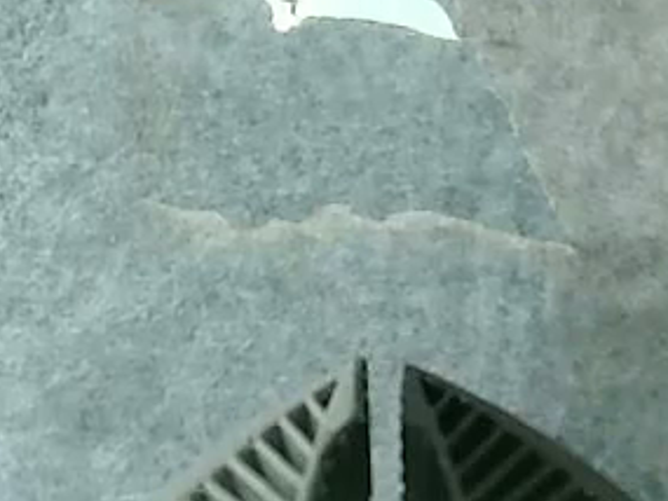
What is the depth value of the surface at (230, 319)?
18.7 cm
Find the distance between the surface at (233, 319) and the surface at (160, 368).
1.6 cm
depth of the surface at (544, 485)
10.5 cm
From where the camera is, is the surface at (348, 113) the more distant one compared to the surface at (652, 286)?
yes
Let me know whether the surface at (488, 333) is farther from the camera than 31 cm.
no
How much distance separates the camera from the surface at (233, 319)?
18.7 cm
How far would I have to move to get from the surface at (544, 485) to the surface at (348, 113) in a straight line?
9.7 cm
